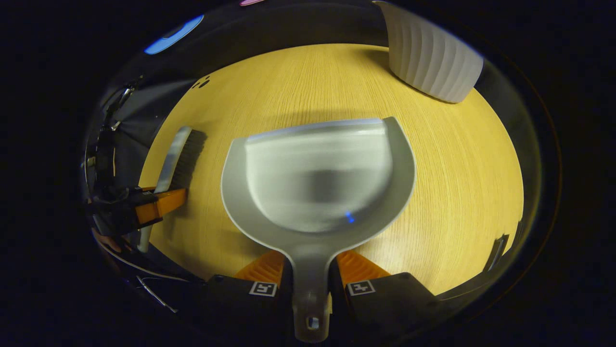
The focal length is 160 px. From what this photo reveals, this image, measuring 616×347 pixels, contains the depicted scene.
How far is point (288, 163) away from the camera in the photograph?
178mm

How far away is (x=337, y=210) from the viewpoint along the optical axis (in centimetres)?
15.2

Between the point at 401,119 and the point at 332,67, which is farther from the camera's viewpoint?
the point at 332,67

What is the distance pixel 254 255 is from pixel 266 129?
19.3 cm

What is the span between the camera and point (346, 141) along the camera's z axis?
17.0 centimetres

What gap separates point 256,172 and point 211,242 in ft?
0.450

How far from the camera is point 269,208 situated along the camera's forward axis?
16.6 cm

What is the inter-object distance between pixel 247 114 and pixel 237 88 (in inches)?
4.81

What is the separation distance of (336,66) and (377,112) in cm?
16.8

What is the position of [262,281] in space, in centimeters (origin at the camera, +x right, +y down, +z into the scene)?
(-2.9, 7.5, 7.4)

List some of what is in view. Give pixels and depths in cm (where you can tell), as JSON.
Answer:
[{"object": "ribbed garbage bin", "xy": [433, 58]}, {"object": "dustpan", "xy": [317, 179], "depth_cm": 16.7}]

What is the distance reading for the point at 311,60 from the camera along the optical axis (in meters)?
0.259

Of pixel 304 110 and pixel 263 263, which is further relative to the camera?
pixel 304 110

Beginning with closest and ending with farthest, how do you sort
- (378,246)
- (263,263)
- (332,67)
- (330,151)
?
(263,263) → (378,246) → (330,151) → (332,67)

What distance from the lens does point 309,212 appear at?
157 millimetres

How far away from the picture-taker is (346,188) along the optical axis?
15.7 cm

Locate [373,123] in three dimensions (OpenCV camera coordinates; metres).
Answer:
(0.076, -0.072, 0.160)

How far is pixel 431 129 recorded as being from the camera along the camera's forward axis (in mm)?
161
